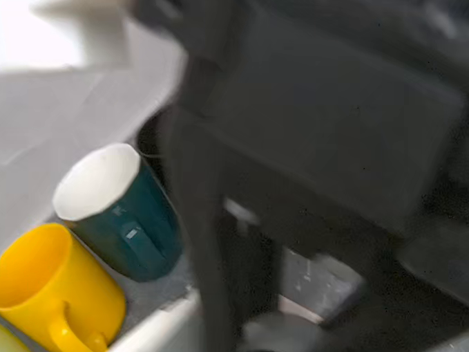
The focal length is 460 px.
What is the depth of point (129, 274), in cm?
44.4
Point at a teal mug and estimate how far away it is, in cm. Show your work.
Pixel: (141, 223)
Edges: (79, 161), (168, 272)
Size in pixels = √((168 - 79)² + (272 - 161)²) = 142 px
Real size ≈ 12.8 cm
Distance from the camera = focal length · real size / size in pixels = 460 · 12.8 / 142 = 41.5 cm
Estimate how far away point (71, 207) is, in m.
0.414
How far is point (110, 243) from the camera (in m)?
0.400
